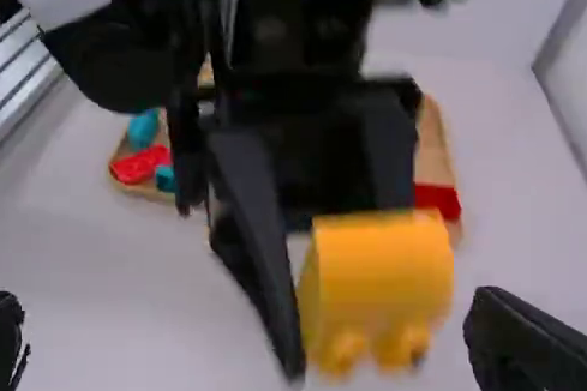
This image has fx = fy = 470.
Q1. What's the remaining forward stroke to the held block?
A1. About 0.5 inches

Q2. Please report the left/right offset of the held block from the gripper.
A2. 1.2 inches right

